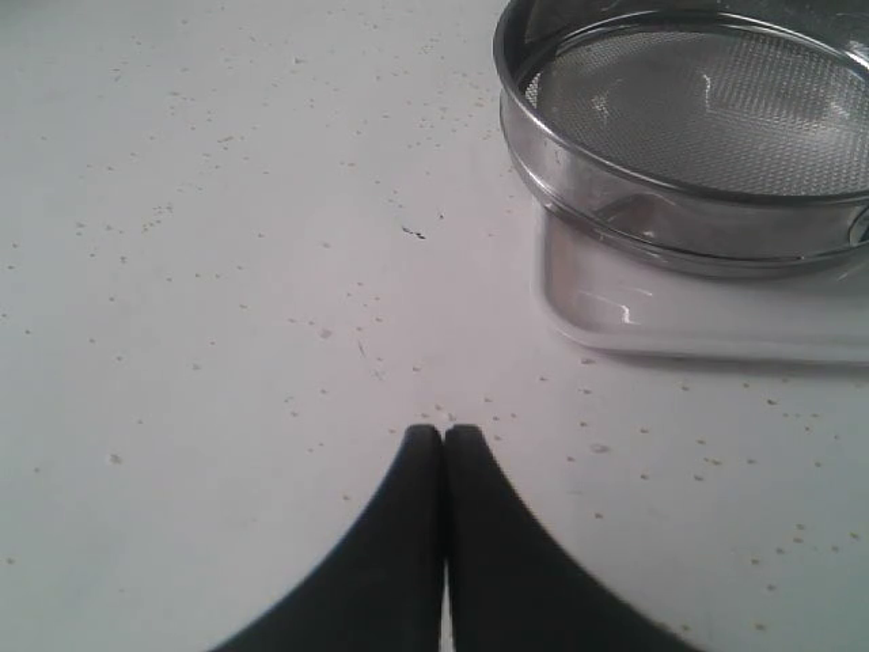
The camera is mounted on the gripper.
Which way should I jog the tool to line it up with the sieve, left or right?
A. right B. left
A.
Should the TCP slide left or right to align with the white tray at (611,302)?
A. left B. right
B.
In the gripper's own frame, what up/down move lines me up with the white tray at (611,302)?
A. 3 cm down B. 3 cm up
A.
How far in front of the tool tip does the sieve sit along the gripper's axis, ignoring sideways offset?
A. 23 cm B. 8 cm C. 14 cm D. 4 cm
A.
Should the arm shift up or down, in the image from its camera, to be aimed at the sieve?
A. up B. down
A.
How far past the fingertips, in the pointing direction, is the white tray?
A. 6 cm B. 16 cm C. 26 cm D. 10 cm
B.
